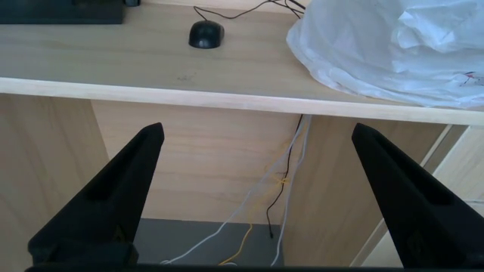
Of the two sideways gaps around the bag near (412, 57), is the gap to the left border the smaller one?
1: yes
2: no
2
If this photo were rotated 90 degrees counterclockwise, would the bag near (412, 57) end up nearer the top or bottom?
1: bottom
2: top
2
